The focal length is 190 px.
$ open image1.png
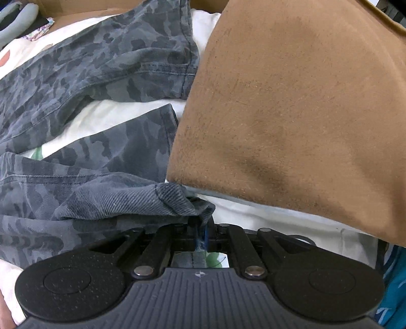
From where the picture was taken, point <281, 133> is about 3.0 inches away.
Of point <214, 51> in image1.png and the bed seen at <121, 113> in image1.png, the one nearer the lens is point <214, 51> in image1.png.
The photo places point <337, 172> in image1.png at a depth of 3.0 inches.
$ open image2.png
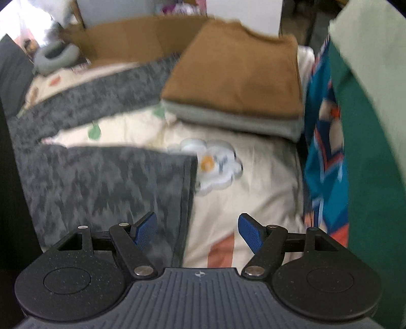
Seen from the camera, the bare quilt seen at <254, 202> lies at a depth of 13.4 inches.
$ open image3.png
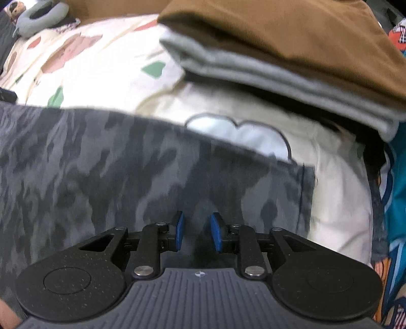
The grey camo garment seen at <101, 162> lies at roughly 5.7 inches from the camera.
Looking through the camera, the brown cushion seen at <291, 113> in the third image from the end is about 3.0 inches away.
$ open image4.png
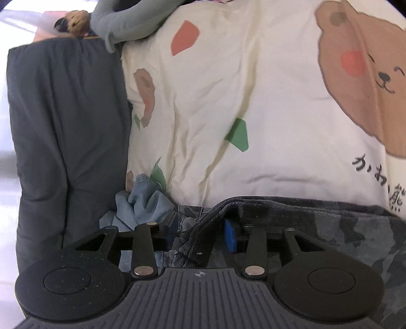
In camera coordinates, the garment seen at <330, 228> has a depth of 5.1 inches.
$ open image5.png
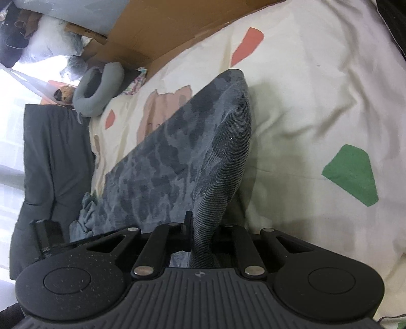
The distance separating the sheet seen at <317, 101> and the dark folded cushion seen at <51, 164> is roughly 37.6 inches.
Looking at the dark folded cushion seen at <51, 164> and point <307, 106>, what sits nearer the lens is point <307, 106>.
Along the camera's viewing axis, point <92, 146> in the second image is 16.5 inches out.
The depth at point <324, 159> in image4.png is 6.3 inches.
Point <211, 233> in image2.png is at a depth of 13.0 inches.
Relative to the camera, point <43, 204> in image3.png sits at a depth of 5.1 inches.
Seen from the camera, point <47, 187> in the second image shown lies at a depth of 14.8 inches.
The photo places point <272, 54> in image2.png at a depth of 12.9 inches.
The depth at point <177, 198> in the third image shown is 5.4 inches.
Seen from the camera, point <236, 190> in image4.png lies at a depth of 9.6 inches.
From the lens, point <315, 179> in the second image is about 12.6 inches away.
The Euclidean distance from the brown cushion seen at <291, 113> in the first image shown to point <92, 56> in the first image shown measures 13.5 inches.
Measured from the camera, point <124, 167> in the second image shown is 15.2 inches away.
